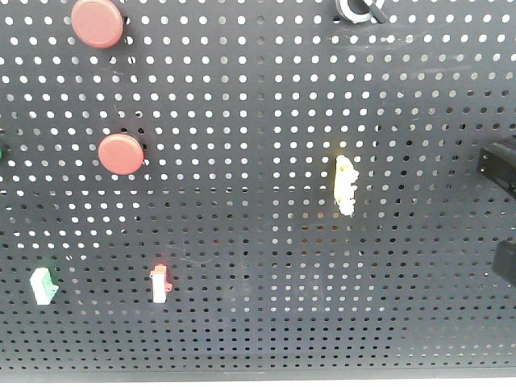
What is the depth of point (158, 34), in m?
0.335
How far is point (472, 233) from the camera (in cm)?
42.8
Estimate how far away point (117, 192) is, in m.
0.395
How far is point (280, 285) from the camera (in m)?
0.452
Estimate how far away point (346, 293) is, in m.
0.458
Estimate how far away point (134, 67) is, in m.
0.345
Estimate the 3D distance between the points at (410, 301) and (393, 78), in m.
0.262
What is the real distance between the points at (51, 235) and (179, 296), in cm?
15.3
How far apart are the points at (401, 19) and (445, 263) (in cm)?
26.6
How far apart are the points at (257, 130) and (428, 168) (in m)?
0.176
